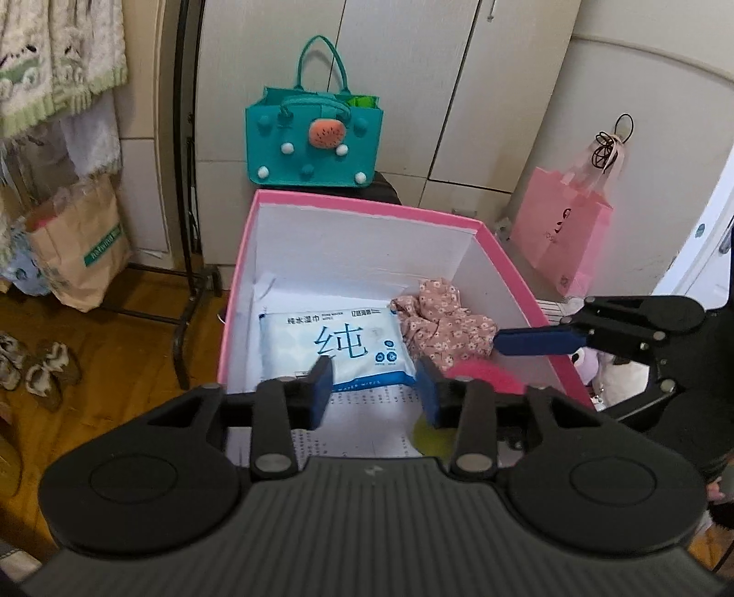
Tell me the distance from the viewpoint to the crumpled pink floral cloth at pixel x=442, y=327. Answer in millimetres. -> 282 mm
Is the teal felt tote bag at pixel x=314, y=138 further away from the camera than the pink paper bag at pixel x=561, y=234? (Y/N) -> N
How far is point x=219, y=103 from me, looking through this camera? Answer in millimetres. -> 744 mm
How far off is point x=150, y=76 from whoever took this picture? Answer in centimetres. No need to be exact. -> 71 cm
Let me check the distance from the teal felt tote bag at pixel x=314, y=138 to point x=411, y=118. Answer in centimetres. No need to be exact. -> 36 cm
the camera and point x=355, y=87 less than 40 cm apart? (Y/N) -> N
